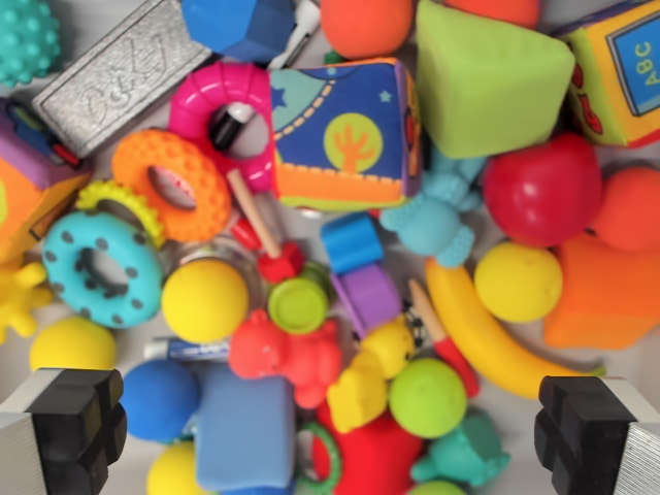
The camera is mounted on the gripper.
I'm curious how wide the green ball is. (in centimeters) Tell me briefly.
roughly 6.0 centimetres

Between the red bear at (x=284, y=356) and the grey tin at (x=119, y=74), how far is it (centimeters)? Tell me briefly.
23.6 centimetres or so.

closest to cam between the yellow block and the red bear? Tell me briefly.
The yellow block sits closer.

